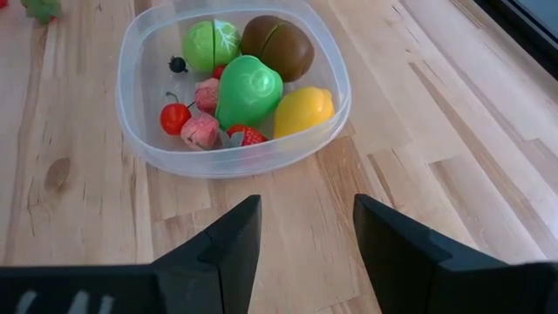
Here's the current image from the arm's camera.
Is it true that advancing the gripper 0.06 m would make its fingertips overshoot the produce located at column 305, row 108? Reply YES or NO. NO
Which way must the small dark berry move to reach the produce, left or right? right
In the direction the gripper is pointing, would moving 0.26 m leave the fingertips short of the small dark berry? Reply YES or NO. NO
